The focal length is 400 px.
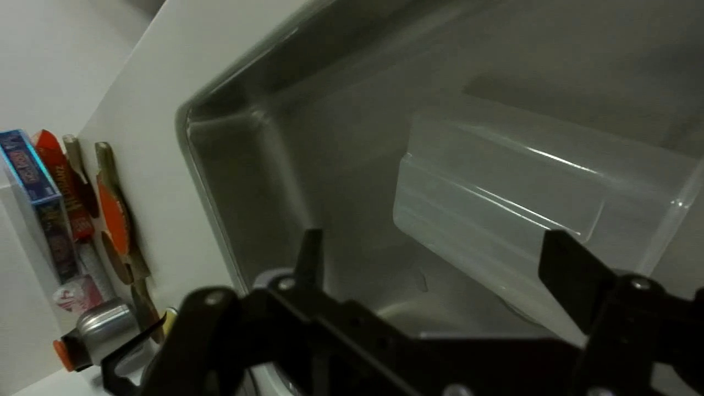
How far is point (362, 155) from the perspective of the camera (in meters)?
0.49

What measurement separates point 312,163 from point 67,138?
710 millimetres

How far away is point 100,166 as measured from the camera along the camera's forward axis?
77.5 cm

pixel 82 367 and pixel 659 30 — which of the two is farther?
pixel 82 367

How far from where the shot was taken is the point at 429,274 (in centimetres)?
48.8

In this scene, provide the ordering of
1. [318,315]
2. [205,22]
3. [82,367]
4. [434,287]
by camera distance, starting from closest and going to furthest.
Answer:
[318,315] → [205,22] → [434,287] → [82,367]

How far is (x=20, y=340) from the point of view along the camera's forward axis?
4.277 feet

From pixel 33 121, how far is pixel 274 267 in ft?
4.32

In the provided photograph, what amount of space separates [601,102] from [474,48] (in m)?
0.11

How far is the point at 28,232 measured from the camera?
112.6 centimetres

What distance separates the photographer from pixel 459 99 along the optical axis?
349 millimetres

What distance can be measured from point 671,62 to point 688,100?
2.7cm

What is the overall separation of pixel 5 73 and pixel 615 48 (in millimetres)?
1748

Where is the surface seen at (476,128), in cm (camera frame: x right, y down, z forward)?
(9.2, -5.4, 30.7)

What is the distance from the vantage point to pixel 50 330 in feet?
4.42

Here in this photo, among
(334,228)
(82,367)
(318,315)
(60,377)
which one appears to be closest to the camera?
(318,315)

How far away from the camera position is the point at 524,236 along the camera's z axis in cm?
29.0

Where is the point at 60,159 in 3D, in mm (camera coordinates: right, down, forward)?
(-765, -104, 1048)

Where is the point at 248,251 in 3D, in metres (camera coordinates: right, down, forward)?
(-0.155, 0.075, 0.585)

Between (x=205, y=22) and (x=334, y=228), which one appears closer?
(x=205, y=22)

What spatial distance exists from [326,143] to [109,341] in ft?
3.01

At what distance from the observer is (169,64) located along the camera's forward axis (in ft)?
1.55

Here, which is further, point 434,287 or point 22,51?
point 22,51
